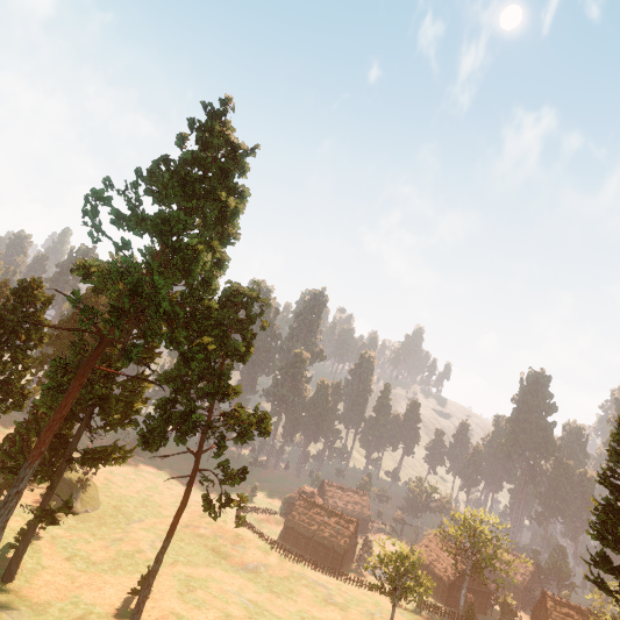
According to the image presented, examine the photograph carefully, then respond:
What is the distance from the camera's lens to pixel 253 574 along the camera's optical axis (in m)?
52.4

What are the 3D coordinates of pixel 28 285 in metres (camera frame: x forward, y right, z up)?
(36.49, -27.70, 2.59)

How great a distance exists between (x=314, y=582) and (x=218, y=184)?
56.3 metres

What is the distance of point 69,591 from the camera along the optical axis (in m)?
35.6

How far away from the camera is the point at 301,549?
230 feet

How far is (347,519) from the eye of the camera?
236ft

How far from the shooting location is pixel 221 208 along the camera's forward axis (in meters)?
30.3

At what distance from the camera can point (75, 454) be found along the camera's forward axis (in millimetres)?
74601

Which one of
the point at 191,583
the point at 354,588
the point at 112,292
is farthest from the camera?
the point at 354,588

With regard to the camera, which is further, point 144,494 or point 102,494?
point 144,494

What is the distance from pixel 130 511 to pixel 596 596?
2821 inches

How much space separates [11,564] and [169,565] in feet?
60.4

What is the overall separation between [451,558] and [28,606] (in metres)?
65.7

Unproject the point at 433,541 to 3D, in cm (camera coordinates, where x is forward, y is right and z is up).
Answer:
(7606, 2445, -4567)

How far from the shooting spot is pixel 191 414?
29909 mm

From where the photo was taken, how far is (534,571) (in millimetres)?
79652

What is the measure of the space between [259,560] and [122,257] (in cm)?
5031

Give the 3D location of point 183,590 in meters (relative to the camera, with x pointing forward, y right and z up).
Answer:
(42.30, -14.02, -30.64)

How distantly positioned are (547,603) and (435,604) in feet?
57.8

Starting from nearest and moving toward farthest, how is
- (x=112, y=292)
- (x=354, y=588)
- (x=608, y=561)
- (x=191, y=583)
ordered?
(x=608, y=561), (x=112, y=292), (x=191, y=583), (x=354, y=588)

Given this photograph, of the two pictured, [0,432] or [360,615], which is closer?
[360,615]

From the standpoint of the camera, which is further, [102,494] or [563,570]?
[563,570]

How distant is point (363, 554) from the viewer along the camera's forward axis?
72189 millimetres
